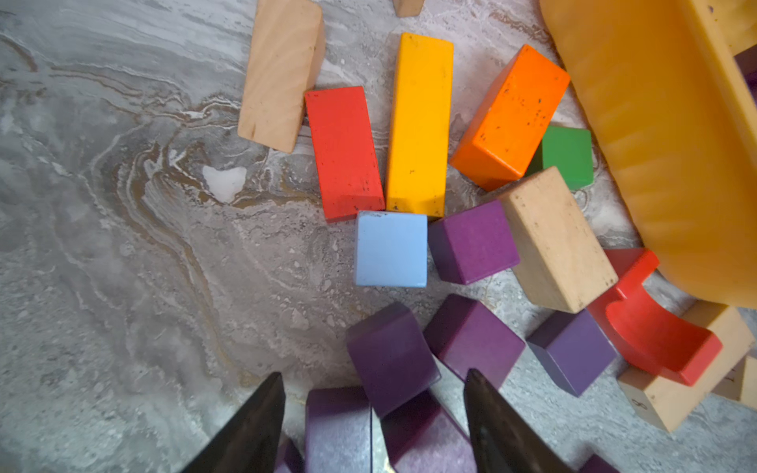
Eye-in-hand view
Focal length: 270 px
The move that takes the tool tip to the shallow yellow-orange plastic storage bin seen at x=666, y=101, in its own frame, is 12.9 centimeters to the right, 8.3 centimeters up and 6.7 centimeters forward.
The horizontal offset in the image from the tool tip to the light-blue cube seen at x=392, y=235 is 0.7 centimeters to the right.
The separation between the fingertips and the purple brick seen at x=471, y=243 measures 6.6 centimeters.
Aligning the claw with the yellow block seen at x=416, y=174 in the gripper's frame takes 2.0 centimeters to the right and 5.2 centimeters up.
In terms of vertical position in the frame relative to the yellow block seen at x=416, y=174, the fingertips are further down.
